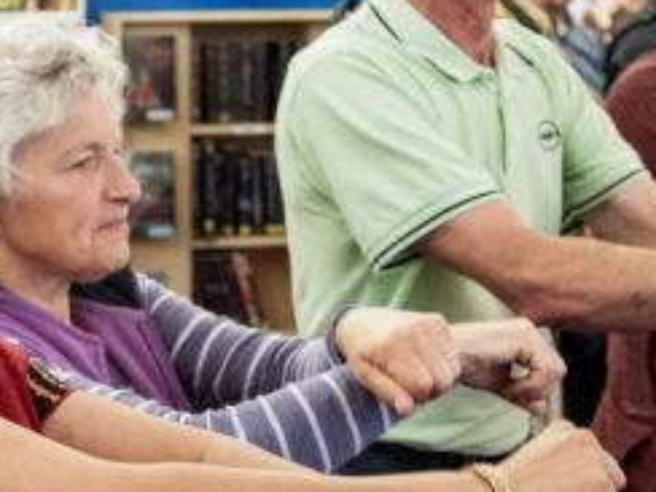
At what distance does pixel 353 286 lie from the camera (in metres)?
2.44

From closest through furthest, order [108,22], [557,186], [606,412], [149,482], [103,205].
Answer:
1. [149,482]
2. [103,205]
3. [557,186]
4. [606,412]
5. [108,22]

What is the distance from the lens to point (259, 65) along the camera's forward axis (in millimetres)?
6442

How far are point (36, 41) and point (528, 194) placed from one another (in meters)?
0.67

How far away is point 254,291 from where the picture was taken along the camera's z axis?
6.52 m

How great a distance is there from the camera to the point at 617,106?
3134 mm

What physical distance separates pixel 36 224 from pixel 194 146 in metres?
4.34

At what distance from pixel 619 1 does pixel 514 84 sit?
826 centimetres

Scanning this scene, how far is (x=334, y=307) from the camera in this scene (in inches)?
97.3

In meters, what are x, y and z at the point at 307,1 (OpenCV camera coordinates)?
(-0.06, -0.77, 6.49)

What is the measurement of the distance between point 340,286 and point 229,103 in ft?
13.3

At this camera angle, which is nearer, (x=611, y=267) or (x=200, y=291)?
(x=611, y=267)

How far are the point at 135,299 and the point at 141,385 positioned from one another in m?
0.13

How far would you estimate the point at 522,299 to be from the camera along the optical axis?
225cm

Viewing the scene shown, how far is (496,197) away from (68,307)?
1.59 feet

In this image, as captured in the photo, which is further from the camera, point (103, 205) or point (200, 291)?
point (200, 291)

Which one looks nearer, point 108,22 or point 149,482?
point 149,482

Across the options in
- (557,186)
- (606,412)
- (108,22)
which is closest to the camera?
(557,186)

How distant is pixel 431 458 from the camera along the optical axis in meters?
2.41

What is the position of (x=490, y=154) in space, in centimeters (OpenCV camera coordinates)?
(19, -11, 244)

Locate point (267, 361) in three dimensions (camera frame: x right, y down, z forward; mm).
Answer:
(-64, 122, 2167)

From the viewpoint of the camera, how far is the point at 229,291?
643cm

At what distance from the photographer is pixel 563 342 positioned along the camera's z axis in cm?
558
